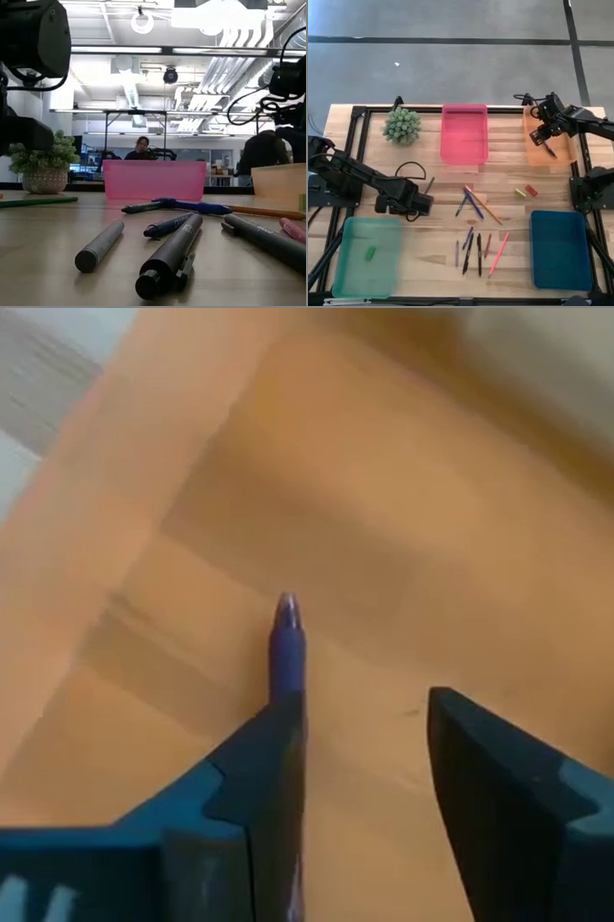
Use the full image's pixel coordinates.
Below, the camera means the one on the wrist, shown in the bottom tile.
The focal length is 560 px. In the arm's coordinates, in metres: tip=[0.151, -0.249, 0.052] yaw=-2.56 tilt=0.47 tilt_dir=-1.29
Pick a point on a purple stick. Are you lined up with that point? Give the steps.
Purple stick: at (285, 652)
Where the gripper would land: (325, 694)
Offset right in the image ≈ -0.013 m
Offset up in the image ≈ 0.013 m
Image right, in the arm's axes = (cos(yaw), sin(yaw)) = (cos(-2.56), sin(-2.56)) = (-0.836, -0.549)
Image up, in the arm's axes = (-sin(yaw), cos(yaw)) = (0.549, -0.836)
Move = offset right * image right + offset up * image up = -0.013 * (-0.836, -0.549) + 0.013 * (0.549, -0.836) = (0.018, -0.004) m
Goal = tip + move = (0.151, -0.249) + (0.018, -0.004) = (0.169, -0.253) m
Length of the move = sqrt(0.018^2 + (-0.004)^2) = 0.018 m
Lined up (within 0.02 m)? 0.018 < 0.02, so yes
